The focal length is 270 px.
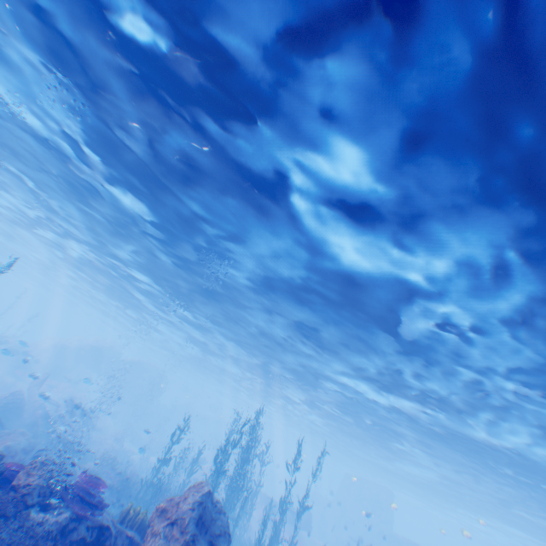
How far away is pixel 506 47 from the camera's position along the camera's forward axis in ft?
14.9

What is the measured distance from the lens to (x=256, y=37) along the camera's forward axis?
602 centimetres

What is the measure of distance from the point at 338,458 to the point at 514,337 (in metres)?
57.5

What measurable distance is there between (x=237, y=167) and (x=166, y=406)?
153 ft

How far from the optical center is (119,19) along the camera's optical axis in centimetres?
705

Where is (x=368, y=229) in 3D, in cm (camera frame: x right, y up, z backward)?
(300, 138, -860)

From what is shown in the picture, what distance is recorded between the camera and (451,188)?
6586mm

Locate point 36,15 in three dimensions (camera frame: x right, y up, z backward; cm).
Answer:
(-698, 759, -805)

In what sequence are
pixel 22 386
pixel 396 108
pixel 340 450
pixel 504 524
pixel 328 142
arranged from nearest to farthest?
pixel 396 108
pixel 328 142
pixel 22 386
pixel 504 524
pixel 340 450

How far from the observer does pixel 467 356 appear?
1127cm

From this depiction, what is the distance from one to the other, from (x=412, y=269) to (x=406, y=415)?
15.6 m

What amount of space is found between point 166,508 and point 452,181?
36.2ft

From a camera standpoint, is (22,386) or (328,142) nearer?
(328,142)

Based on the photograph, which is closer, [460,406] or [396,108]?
[396,108]

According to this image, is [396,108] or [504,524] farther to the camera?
[504,524]

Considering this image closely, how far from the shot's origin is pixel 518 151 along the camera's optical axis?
550 cm

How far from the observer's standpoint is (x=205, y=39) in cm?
650

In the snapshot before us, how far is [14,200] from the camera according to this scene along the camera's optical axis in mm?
21688

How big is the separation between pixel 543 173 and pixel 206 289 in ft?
53.7

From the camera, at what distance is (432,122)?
5.76 meters

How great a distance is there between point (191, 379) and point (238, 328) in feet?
162

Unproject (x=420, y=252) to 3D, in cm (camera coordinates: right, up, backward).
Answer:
(454, 62, -841)

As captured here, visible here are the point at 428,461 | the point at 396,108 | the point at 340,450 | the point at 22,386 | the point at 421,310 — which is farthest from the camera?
the point at 340,450
